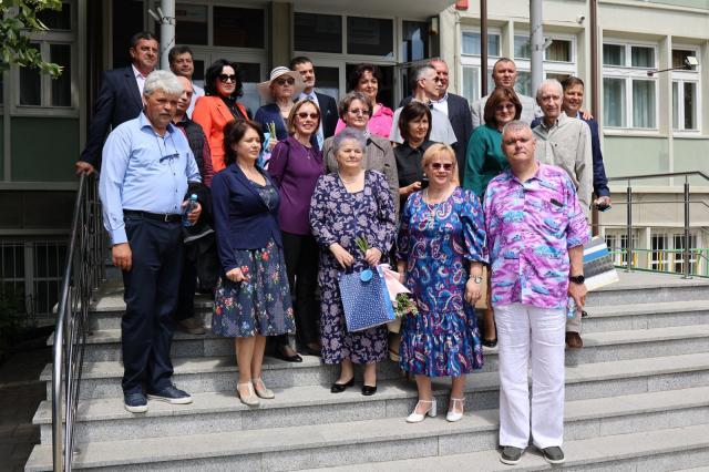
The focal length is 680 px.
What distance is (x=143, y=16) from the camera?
9609mm

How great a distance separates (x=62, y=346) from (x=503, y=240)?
7.94 ft

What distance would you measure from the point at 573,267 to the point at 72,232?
115 inches

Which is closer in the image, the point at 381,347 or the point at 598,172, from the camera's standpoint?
the point at 381,347

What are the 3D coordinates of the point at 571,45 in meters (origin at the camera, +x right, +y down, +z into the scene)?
(3.96, -3.48, 12.48)

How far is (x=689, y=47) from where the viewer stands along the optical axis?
525 inches

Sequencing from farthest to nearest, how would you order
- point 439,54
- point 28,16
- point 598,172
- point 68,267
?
point 439,54, point 598,172, point 28,16, point 68,267

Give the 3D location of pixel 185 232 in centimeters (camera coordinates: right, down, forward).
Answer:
(-100, -2, 405)

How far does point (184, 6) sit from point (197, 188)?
6797 mm

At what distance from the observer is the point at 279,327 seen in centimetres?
409

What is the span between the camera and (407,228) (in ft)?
14.1

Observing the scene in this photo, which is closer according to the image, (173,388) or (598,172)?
(173,388)

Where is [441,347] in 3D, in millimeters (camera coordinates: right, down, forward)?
(528, 676, 4145)

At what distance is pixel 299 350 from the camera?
4.73 m

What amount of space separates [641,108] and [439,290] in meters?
10.8

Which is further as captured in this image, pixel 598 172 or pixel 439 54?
pixel 439 54

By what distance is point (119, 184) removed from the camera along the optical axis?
3750 mm

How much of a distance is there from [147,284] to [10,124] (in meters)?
6.78

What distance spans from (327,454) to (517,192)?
1.88 m

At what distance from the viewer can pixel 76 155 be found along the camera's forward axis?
31.4 ft

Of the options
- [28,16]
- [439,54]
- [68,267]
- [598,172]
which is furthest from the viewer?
[439,54]

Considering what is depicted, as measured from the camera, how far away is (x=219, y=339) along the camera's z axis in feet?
15.1

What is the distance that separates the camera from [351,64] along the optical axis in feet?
35.8
